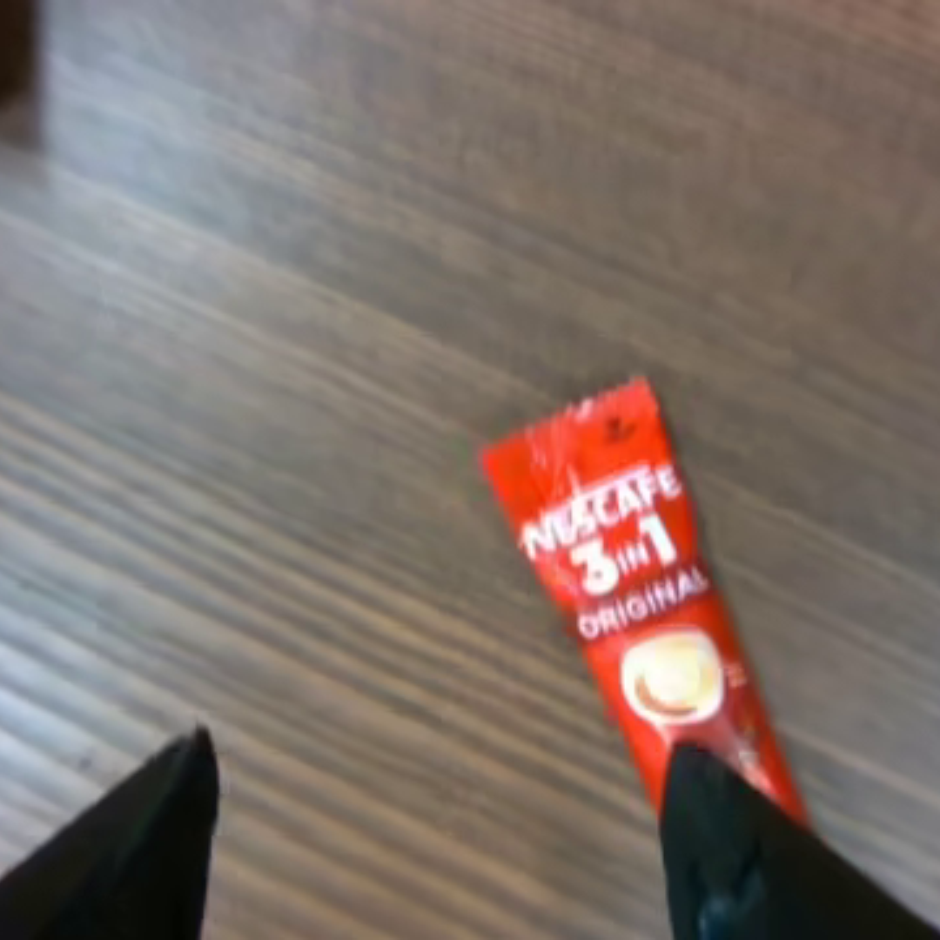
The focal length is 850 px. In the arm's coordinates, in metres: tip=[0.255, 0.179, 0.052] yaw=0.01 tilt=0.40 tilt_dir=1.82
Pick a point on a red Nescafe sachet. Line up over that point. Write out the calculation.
Red Nescafe sachet: pixel (641, 588)
Spot straight below the gripper: (475, 636)
Offset right in the picture ~ 0.030 m
Offset up in the picture ~ 0.011 m
Picture right, in the arm's axes = (cos(yaw), sin(yaw)) = (cos(0.01), sin(0.01)) = (1.000, 0.010)
Picture up, in the arm's axes = (-sin(yaw), cos(yaw)) = (-0.010, 1.000)
Move = offset right * picture right + offset up * picture up = 0.030 * (1.000, 0.010) + 0.011 * (-0.010, 1.000) = (0.030, 0.011) m
New position = tip + move = (0.255, 0.179) + (0.030, 0.011) = (0.285, 0.190) m
Distance to move = sqrt(0.030**2 + 0.011**2) = 0.032 m
Lined up before the move (within 0.02 m)? 0.032 >= 0.02, so no
